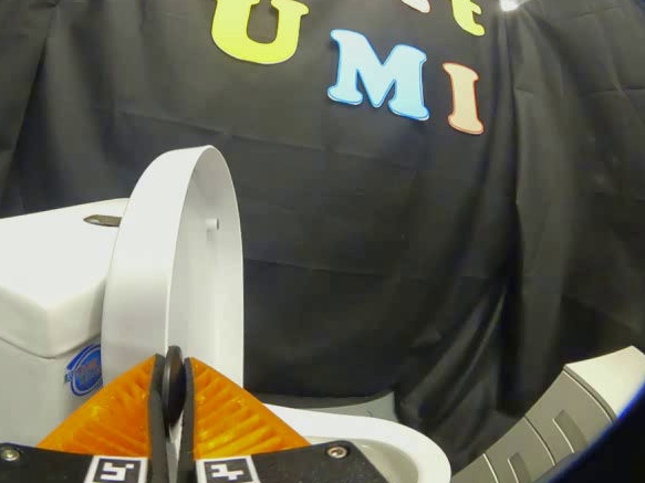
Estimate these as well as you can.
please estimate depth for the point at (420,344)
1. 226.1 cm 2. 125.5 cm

2

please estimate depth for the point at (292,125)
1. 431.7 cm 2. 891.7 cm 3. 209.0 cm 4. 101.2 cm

4

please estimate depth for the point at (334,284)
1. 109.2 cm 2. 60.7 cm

1

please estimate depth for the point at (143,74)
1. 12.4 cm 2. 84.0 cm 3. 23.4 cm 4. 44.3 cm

2

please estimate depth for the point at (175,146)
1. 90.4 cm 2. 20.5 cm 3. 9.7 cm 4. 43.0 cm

1

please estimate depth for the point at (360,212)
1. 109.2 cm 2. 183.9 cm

1

